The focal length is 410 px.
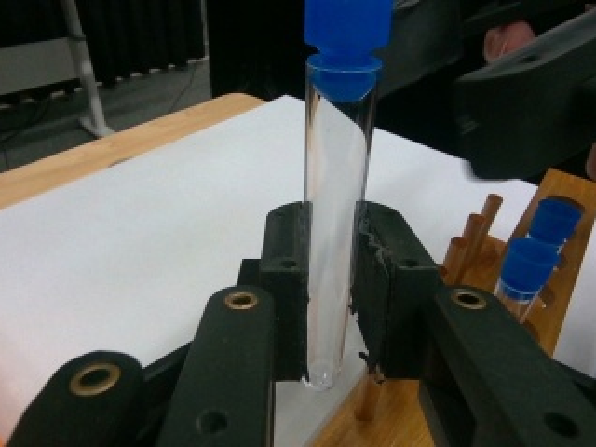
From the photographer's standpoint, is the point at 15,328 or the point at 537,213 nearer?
the point at 537,213

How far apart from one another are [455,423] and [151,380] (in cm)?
5.0

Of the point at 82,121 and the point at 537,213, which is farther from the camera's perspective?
the point at 82,121

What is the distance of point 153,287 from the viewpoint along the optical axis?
11.16 inches

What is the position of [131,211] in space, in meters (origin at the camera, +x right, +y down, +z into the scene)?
(-0.145, -0.011, 0.349)

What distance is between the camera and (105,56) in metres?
2.080

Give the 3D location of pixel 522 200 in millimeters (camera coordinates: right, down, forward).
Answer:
(223, -23, 404)

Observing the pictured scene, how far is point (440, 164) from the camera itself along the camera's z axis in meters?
0.453

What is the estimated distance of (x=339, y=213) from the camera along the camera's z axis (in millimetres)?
78

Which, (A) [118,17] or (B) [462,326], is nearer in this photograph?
(B) [462,326]

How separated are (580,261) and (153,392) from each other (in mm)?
217

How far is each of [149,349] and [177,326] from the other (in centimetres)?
2.2

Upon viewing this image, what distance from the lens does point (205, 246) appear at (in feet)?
1.053

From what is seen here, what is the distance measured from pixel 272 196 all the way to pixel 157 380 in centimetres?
32.0

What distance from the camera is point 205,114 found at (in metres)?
0.560

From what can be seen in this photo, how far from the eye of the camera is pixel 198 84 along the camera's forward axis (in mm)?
2293

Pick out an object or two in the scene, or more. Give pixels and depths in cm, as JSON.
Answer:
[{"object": "tube", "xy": [336, 231], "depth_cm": 8.0}]

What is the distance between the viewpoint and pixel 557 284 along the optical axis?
0.191m
